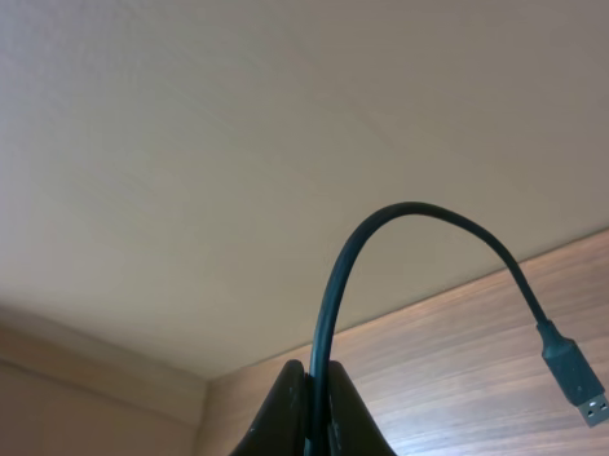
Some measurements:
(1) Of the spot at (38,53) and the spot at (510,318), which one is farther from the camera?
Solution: the spot at (510,318)
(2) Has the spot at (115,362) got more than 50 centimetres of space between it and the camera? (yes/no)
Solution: yes
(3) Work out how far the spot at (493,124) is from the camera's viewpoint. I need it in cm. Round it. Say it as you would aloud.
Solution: forty-five centimetres
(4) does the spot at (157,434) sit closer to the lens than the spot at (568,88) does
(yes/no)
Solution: no
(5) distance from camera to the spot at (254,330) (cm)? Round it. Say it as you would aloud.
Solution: eighty-six centimetres
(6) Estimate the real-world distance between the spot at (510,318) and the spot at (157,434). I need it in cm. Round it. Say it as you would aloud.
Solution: eighty-two centimetres
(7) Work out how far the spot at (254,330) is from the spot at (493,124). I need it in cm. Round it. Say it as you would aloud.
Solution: sixty-one centimetres
